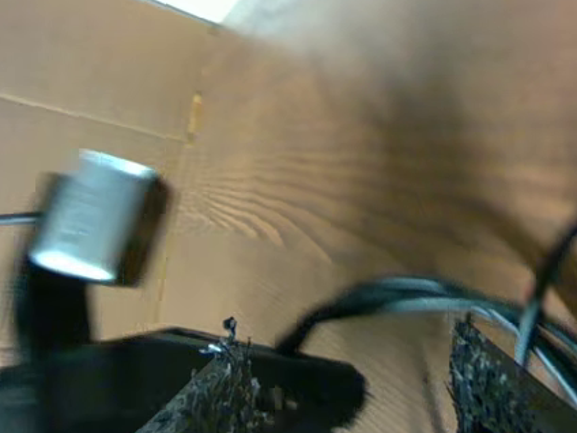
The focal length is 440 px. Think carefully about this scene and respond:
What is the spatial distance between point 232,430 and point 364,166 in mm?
182

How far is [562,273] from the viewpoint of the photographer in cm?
12.7

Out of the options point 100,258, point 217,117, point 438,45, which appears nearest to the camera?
point 100,258

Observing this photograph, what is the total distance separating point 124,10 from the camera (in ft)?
2.482

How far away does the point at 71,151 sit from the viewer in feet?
2.432

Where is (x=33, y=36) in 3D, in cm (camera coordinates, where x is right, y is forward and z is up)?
(-38.7, 71.6, 27.6)

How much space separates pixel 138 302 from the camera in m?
0.790

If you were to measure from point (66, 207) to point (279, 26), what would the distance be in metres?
0.358

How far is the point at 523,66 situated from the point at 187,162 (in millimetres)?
691

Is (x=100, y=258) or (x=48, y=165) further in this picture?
(x=48, y=165)

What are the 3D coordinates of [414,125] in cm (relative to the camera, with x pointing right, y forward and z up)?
(6.2, 21.0, 4.4)

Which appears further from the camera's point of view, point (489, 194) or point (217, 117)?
point (217, 117)

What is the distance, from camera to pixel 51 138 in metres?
0.730

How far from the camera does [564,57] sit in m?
0.139

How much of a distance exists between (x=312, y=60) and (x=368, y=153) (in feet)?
0.452

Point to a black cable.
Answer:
(408, 294)

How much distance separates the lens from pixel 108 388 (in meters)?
0.128

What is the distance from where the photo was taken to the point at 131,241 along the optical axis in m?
0.144
